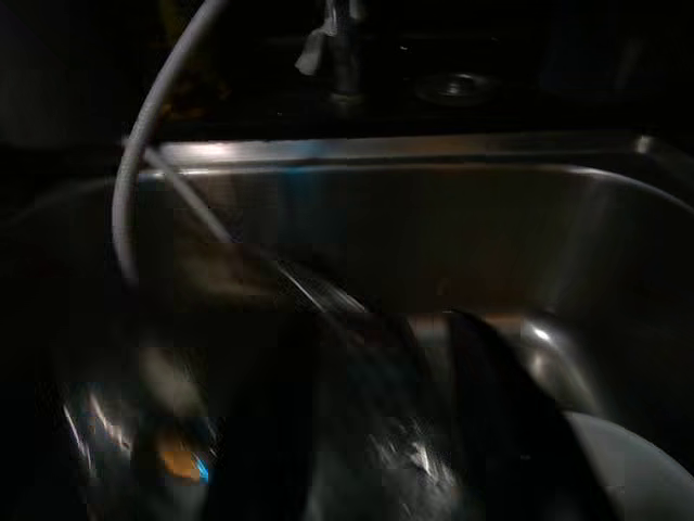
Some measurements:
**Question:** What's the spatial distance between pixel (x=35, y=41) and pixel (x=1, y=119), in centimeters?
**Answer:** 7.4 centimeters

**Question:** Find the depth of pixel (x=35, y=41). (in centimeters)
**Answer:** 31.1 centimeters

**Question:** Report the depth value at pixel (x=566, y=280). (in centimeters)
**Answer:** 40.5 centimeters

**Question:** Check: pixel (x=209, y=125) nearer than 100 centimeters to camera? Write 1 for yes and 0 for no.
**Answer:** 1

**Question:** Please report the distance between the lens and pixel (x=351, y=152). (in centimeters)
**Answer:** 38.0 centimeters

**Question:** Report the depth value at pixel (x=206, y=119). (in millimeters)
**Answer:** 407 millimeters

